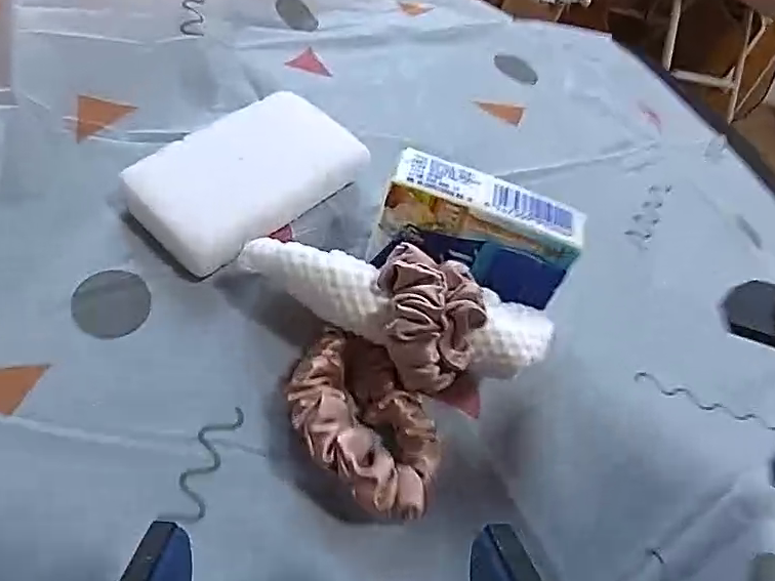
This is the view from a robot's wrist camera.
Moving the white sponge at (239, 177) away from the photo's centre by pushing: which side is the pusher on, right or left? right
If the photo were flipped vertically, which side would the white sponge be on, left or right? left
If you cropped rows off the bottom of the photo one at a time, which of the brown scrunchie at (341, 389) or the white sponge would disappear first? the brown scrunchie
